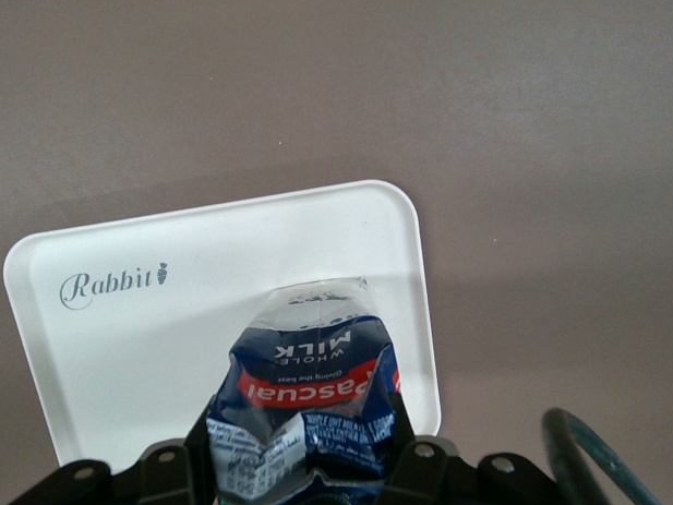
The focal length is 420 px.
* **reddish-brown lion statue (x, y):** Not in the image
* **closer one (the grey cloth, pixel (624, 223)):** No grey cloth in this image
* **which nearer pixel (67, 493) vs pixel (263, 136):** Pixel (67, 493)
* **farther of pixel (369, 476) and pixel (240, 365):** Pixel (240, 365)
